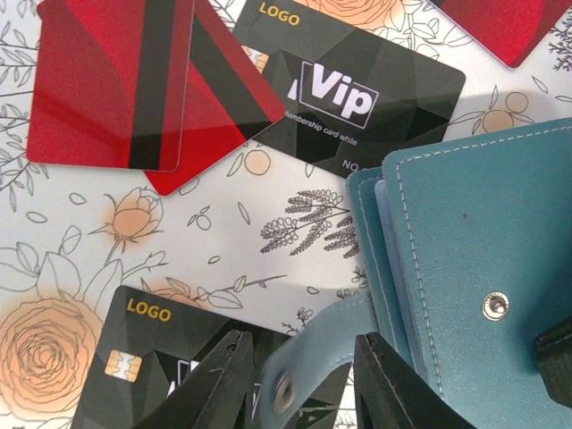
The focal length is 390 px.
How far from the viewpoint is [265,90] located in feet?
0.456

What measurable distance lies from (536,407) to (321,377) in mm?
66

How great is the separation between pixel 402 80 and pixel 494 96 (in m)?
0.035

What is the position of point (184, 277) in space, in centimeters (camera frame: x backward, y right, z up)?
(-13.6, -3.5, -2.2)

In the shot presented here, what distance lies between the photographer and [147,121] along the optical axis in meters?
0.138

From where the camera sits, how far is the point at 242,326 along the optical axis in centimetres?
13.4

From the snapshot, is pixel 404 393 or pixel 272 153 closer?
pixel 404 393

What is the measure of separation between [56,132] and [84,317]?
66 mm

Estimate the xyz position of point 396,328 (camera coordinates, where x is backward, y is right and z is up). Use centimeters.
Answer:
(-12.7, 3.7, -3.8)

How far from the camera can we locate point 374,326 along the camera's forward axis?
13.2 cm

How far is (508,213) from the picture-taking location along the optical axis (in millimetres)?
115

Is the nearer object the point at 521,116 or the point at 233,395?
the point at 233,395

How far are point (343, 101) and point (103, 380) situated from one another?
12.8cm

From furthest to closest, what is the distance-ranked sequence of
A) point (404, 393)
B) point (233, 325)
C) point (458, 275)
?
1. point (233, 325)
2. point (458, 275)
3. point (404, 393)

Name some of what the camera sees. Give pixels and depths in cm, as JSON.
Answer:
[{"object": "black Vip card", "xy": [347, 89], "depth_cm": 13.9}, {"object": "teal card holder", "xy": [490, 223], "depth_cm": 11.4}]

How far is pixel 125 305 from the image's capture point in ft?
0.442

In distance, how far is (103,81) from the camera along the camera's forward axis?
0.458ft

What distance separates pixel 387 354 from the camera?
7.7 centimetres
